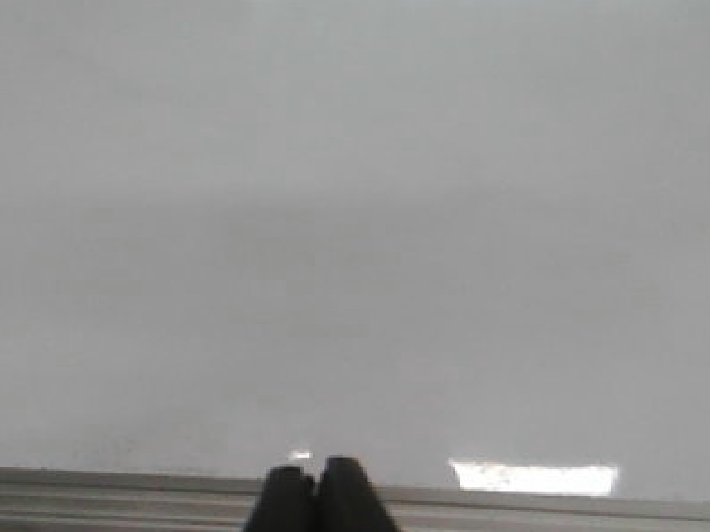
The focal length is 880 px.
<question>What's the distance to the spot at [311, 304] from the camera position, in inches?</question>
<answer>Maybe 7.2 inches.</answer>
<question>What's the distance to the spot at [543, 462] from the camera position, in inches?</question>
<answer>Maybe 7.1 inches.</answer>
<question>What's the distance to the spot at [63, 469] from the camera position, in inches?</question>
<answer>Maybe 7.1 inches.</answer>
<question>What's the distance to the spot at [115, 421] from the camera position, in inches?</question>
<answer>Maybe 7.3 inches.</answer>
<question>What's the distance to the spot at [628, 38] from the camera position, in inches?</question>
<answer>Maybe 7.3 inches.</answer>
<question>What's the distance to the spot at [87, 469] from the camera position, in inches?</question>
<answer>Maybe 7.1 inches.</answer>
